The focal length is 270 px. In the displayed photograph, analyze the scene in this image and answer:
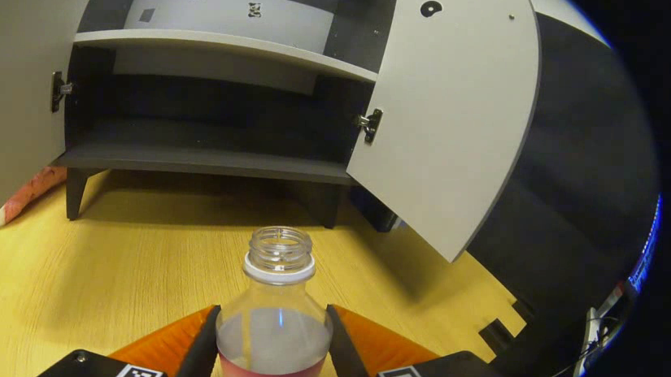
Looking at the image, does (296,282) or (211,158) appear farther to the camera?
(211,158)

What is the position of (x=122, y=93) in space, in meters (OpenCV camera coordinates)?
(-0.437, -0.250, 0.385)

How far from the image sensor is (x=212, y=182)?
49.1 cm

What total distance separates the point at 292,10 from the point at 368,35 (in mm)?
225

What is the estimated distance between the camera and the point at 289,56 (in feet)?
1.036

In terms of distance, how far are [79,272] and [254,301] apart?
0.284m

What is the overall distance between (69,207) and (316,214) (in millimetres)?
437

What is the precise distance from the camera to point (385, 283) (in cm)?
37.7

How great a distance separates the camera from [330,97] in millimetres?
519

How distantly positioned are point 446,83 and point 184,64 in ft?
1.650

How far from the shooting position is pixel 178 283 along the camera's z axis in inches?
9.68

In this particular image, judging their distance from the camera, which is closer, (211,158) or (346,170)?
(211,158)

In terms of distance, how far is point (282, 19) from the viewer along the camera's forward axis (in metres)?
0.491

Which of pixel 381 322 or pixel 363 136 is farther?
pixel 363 136

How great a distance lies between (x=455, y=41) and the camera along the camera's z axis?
0.834ft

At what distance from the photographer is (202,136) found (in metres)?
0.394

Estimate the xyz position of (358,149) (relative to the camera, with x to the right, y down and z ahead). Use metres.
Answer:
(0.038, -0.071, 0.411)
